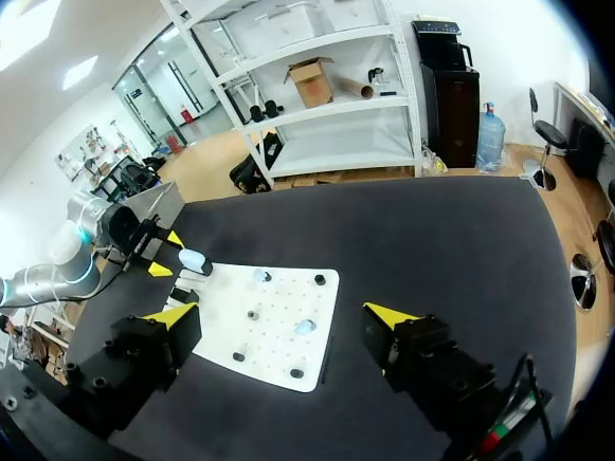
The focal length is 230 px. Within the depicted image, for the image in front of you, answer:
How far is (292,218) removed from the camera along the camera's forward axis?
0.389 m

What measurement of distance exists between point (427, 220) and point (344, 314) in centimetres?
18.2

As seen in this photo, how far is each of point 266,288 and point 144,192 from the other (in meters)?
0.588

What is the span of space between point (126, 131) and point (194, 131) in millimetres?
1497

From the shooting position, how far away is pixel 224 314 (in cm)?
29.4

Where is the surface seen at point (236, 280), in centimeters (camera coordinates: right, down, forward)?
(-10.9, 7.9, 33.0)

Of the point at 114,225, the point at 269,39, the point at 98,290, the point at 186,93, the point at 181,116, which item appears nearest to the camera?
the point at 114,225

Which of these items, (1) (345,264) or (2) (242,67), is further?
(2) (242,67)

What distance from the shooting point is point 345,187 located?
399 mm

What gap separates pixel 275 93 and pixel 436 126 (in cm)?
126.3

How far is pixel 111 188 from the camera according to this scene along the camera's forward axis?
8.355ft

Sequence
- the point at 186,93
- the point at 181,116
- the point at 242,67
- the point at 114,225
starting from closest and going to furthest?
1. the point at 114,225
2. the point at 242,67
3. the point at 186,93
4. the point at 181,116

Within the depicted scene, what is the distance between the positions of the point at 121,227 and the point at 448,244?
0.521m

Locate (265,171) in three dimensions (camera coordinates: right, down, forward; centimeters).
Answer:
(-33.2, -46.9, 171.8)

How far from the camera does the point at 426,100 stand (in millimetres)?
1259

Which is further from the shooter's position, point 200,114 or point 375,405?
point 200,114

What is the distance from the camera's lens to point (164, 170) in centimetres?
341.7

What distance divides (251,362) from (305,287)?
0.122 metres

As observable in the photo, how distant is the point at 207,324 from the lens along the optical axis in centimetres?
29.0

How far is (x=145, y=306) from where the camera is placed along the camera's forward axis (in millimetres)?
356

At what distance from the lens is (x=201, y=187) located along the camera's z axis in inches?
90.50

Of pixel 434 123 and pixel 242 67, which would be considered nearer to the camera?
pixel 242 67

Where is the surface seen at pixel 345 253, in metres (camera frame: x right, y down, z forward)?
(0.054, 0.032, 0.311)
